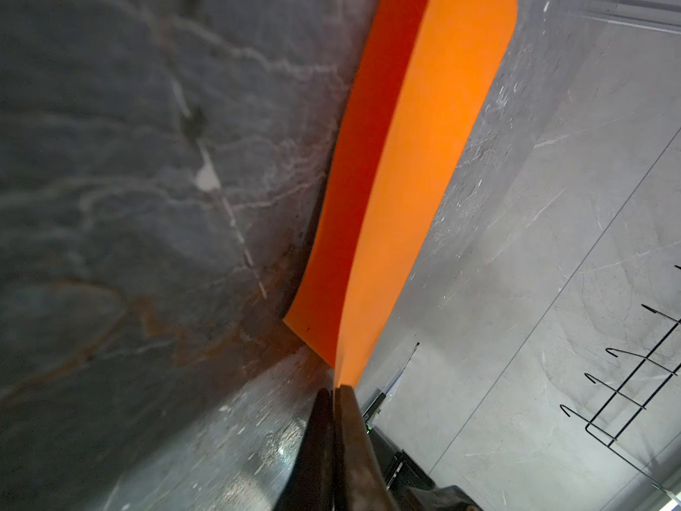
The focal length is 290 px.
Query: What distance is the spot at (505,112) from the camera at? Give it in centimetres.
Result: I'd estimate 18.3 centimetres.
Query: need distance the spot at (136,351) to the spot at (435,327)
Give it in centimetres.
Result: Straight line: 74.5 centimetres.
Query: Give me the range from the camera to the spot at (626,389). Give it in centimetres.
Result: Around 55.2 centimetres.
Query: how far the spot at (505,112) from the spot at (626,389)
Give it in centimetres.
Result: I get 64.5 centimetres.
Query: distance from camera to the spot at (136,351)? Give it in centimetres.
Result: That's 4.9 centimetres.
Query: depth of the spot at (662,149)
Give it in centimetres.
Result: 49.6 centimetres, roughly.
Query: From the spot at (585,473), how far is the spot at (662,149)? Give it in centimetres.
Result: Straight line: 59.0 centimetres.
